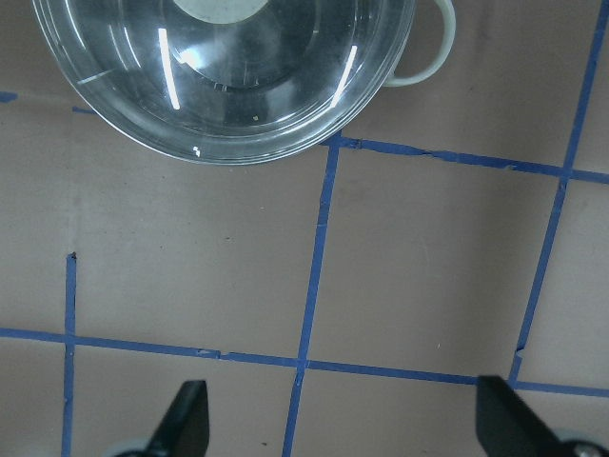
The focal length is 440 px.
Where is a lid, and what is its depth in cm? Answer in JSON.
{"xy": [225, 67], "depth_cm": 38.3}
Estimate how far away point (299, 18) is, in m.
0.372
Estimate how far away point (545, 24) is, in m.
0.412
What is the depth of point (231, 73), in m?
0.385
